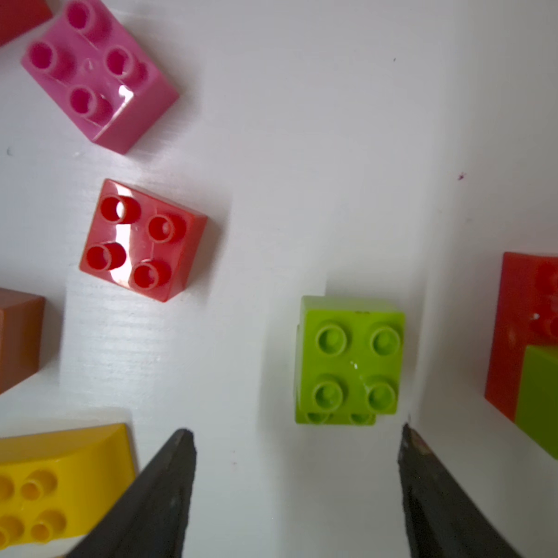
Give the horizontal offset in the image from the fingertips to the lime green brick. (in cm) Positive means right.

+1.9

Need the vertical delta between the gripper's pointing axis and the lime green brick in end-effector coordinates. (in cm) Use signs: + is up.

+1.8

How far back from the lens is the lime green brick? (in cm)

10.5

